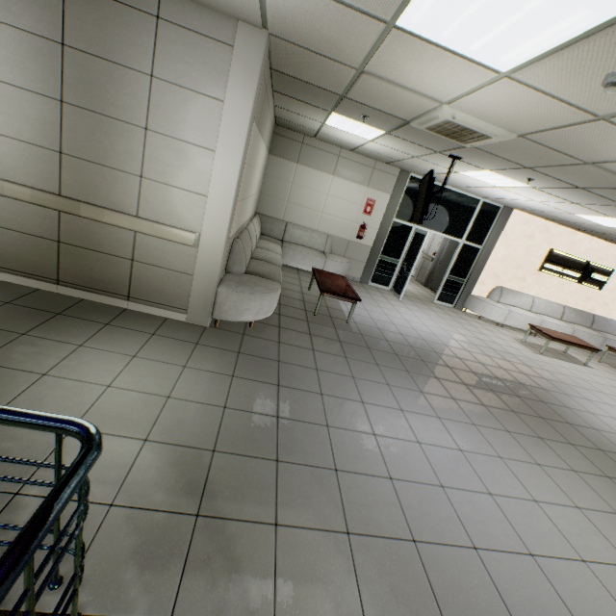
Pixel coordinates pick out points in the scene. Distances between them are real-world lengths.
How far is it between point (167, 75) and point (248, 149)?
1.11m

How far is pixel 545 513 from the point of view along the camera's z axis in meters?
2.79

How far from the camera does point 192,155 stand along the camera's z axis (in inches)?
133

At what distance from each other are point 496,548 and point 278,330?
332 cm

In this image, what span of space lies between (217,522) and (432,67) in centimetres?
389

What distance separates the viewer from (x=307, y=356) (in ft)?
13.7

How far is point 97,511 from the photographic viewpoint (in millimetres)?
1770

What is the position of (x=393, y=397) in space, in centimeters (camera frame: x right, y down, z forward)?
(107, 112, 387)

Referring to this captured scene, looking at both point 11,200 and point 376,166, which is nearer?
point 11,200

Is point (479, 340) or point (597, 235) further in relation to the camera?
point (597, 235)

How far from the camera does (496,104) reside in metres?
3.00

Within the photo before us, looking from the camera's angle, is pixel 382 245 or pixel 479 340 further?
pixel 382 245

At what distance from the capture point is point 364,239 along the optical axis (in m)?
8.95

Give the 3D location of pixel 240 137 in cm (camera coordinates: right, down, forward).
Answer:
(-73, -185, 333)

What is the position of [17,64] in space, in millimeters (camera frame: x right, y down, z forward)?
(-2810, -2363, 2982)

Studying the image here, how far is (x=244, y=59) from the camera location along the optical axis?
308 cm

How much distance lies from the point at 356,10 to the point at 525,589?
425 cm

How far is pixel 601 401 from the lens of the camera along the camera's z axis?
594cm

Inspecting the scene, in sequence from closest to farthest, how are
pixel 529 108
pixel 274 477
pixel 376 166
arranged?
1. pixel 274 477
2. pixel 529 108
3. pixel 376 166

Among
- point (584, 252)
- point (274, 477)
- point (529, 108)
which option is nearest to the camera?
point (274, 477)

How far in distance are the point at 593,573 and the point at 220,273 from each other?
447 centimetres

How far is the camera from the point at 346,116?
16.5 ft

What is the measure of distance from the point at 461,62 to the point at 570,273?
10.1 m
